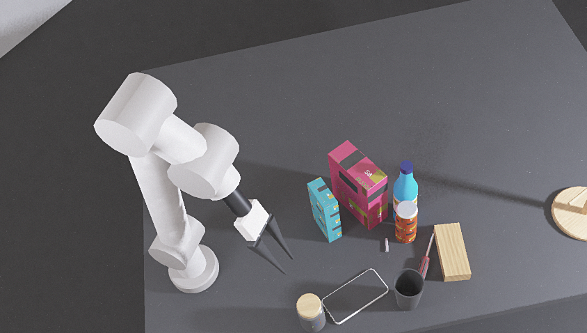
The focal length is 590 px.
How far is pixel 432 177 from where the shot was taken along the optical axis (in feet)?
5.37

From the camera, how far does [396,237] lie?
1.54 meters

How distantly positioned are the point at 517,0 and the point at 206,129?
1.39m

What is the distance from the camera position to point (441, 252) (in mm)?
1467

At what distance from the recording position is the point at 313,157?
5.672 ft

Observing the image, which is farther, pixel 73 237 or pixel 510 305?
pixel 73 237

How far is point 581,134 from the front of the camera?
165.4 cm

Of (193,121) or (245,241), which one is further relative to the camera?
(193,121)

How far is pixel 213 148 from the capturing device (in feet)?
3.52

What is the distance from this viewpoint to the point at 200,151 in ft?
3.47

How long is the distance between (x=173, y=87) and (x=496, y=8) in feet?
3.68

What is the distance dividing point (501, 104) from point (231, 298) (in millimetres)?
967

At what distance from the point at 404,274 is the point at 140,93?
759 millimetres

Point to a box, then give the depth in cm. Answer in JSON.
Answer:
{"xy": [359, 184], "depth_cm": 143.0}

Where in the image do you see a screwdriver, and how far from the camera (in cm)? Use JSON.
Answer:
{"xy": [425, 260], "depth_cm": 147.2}

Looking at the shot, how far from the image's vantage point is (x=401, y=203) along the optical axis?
1.45 meters

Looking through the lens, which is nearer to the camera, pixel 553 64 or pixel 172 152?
pixel 172 152

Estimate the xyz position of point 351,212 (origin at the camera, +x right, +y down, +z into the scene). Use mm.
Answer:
(158, 126, 1601)

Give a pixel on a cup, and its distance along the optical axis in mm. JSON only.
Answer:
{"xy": [408, 287], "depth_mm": 1432}

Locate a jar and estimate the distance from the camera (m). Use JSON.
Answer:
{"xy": [311, 313], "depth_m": 1.345}

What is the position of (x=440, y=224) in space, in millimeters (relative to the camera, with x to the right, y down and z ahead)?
(378, 149, 1512)
